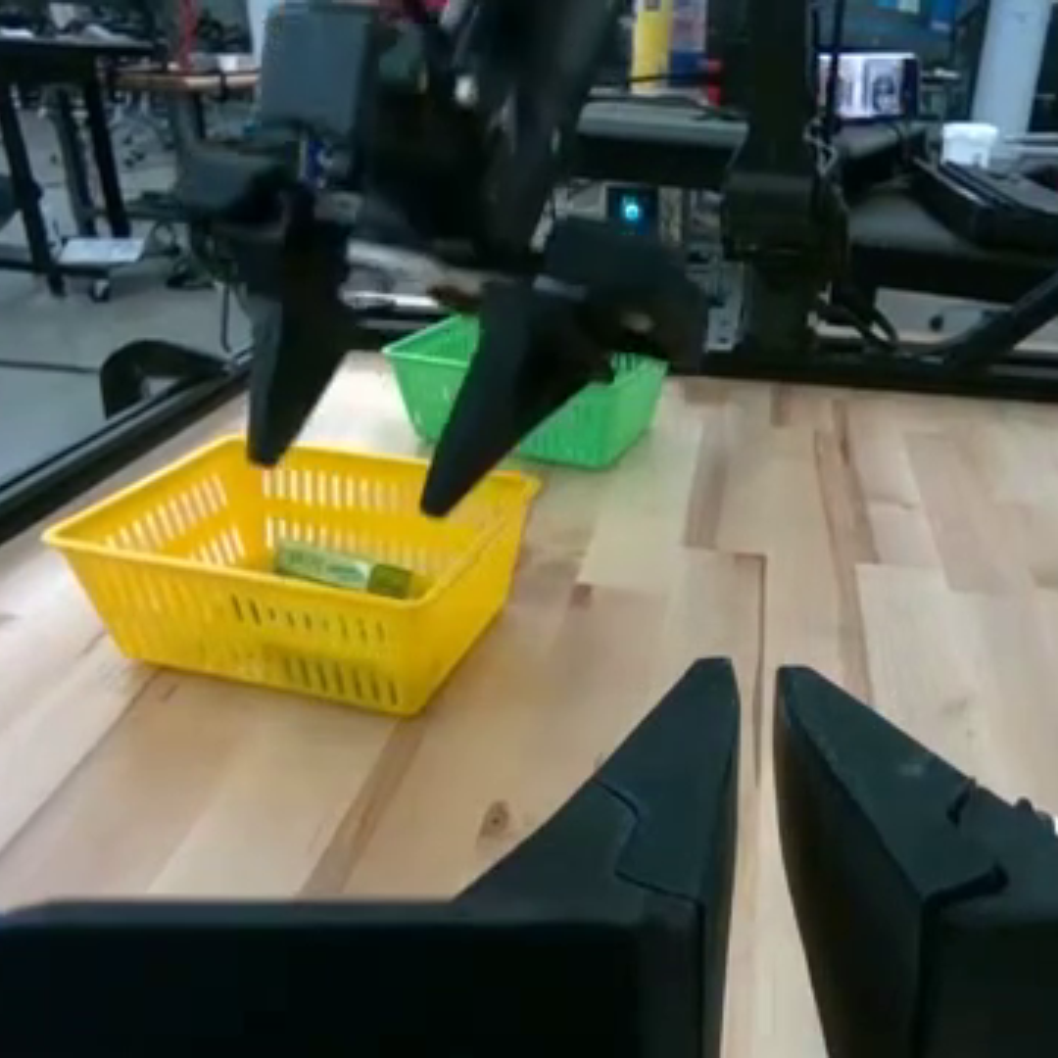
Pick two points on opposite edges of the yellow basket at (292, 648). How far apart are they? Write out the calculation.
True span ≈ 17.2 cm
Opposite edges: (45, 536), (505, 600)
Span in the image = √((505 − 45)² + (600 − 536)²) = 464 px
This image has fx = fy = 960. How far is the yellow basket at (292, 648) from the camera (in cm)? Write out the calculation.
Depth = focal length × true span ÷ span in the image = 960 × 17.2 ÷ 464 = 35.6 cm
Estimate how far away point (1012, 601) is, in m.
0.458
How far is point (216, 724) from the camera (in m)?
0.348
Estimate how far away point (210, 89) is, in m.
3.089
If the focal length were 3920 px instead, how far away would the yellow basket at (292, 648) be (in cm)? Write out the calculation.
Depth = focal length × true span ÷ span in the image = 3920 × 17.2 ÷ 464 = 145.3 cm
